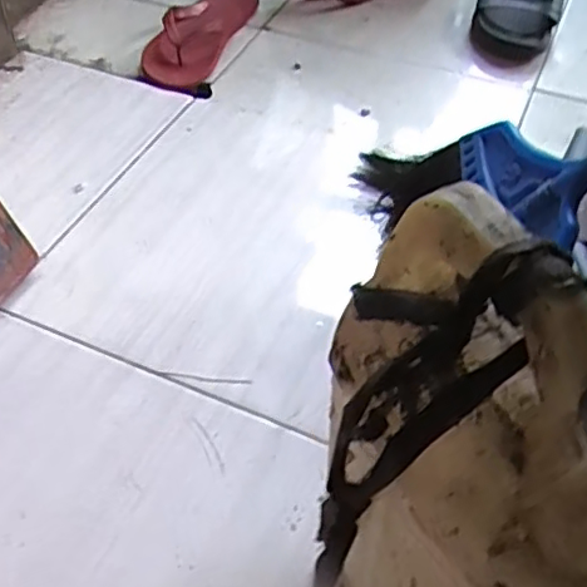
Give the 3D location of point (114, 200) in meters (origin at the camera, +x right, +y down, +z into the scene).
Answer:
(-0.201, -0.105, 0.790)

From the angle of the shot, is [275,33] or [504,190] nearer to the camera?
[504,190]

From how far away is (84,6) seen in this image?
102.5cm

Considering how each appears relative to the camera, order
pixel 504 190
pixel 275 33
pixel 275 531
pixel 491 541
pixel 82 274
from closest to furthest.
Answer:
pixel 491 541, pixel 275 531, pixel 504 190, pixel 82 274, pixel 275 33

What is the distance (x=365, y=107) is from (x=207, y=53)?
236 mm

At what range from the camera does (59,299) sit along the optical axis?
69.2cm

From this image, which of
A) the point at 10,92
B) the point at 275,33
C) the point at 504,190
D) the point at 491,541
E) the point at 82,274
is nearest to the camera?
the point at 491,541

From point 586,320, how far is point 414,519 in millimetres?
119

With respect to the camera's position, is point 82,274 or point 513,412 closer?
point 513,412

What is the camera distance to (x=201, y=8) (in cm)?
105.2

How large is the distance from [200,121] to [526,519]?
0.72 metres

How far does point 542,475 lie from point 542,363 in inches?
1.66

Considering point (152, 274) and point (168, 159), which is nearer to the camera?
point (152, 274)

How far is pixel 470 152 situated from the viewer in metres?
0.72

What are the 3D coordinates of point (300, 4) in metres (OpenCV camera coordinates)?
(0.010, -0.442, 1.075)

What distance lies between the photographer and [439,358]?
1.007 ft

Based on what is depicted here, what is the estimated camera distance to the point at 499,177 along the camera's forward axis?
0.65 m

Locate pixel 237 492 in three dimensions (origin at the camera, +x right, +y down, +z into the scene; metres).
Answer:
(-0.044, 0.157, 0.569)

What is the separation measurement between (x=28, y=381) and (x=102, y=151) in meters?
0.32

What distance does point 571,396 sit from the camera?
269mm

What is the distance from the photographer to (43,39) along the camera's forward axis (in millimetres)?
1010

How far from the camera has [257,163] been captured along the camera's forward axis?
83.2 cm

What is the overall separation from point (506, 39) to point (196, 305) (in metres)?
0.62
